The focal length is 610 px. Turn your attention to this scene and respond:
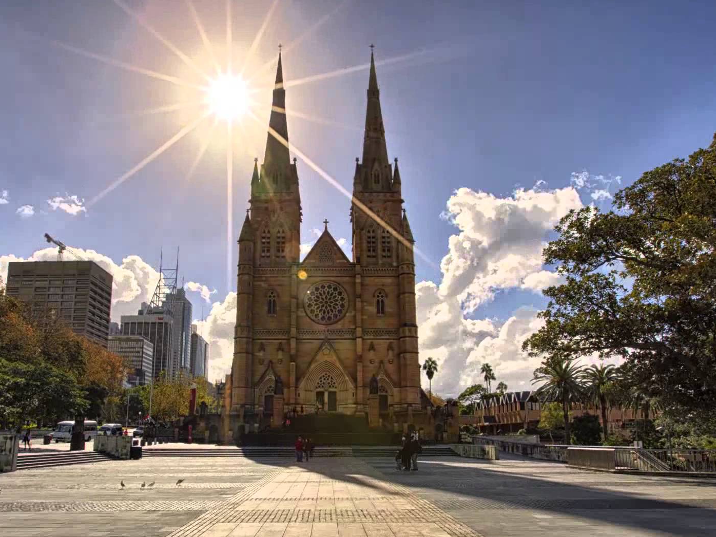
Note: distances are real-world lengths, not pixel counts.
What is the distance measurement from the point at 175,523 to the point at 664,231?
1549 centimetres

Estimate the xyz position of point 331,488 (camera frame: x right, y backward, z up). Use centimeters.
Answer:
(-67, -1515, -544)

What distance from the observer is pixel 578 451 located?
78.7ft

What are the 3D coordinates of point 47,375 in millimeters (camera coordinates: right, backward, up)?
(-17662, -34063, -6052)

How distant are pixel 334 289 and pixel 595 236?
107 ft

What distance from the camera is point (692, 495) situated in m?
13.7

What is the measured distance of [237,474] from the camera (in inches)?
795

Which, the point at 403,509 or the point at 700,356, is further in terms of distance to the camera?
the point at 700,356

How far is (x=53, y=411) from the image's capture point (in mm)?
33777

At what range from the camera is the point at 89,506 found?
1121 centimetres

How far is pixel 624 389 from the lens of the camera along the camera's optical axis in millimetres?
21699

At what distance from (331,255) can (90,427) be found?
29.1m

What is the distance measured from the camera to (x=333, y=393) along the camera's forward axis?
1922 inches

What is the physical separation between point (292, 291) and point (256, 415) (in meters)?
10.7

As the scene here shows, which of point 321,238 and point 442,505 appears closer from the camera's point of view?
point 442,505

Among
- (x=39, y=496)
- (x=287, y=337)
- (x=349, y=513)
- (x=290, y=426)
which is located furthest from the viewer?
(x=287, y=337)

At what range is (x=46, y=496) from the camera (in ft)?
42.6

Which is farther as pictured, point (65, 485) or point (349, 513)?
point (65, 485)

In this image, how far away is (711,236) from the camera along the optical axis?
16178mm

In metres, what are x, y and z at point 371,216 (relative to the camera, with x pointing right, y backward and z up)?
(1.10, -52.96, 4.44)

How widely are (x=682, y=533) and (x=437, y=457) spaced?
2433 cm

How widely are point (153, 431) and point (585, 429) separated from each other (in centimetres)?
3689

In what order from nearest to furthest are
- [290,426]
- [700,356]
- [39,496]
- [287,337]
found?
[39,496], [700,356], [290,426], [287,337]
